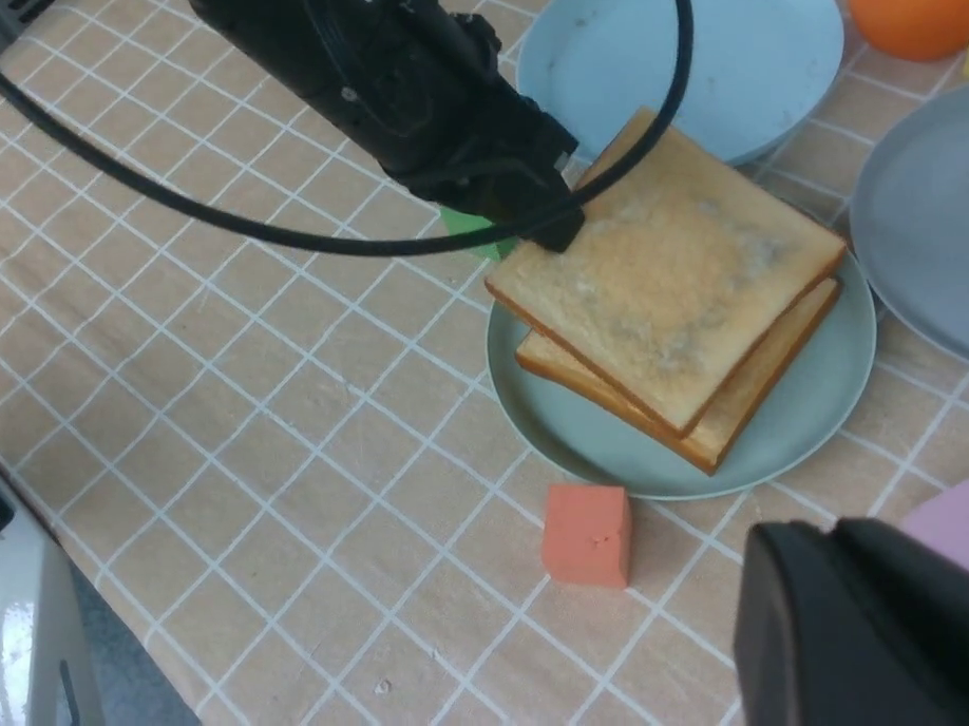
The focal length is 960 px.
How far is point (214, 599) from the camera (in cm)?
48.9
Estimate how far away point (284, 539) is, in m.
0.496
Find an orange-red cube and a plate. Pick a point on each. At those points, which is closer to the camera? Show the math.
Orange-red cube: pixel (587, 529), depth ≈ 42.0 cm
Plate: pixel (948, 263), depth ≈ 47.1 cm
Compare the depths: 42.0 < 47.1
Answer: orange-red cube
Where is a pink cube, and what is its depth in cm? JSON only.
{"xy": [967, 523], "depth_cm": 38.0}
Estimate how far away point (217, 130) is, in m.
0.674
